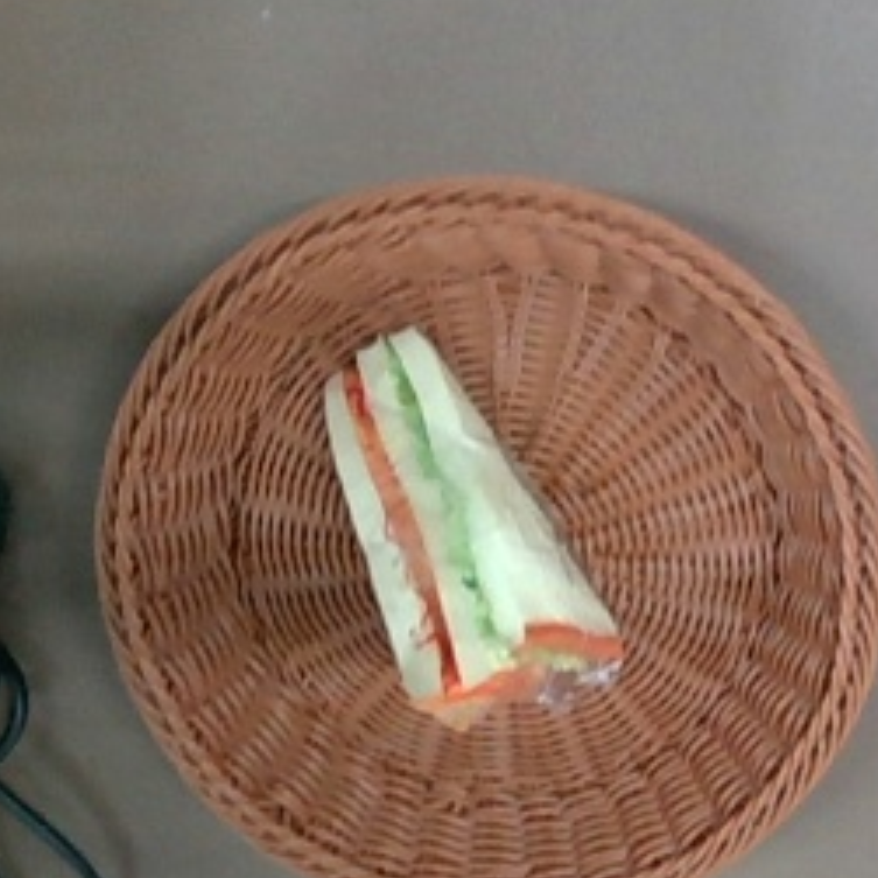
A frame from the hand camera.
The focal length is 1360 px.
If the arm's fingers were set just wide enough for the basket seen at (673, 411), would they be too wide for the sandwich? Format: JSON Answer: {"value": "yes"}
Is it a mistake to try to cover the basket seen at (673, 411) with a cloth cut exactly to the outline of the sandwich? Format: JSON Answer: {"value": "yes"}
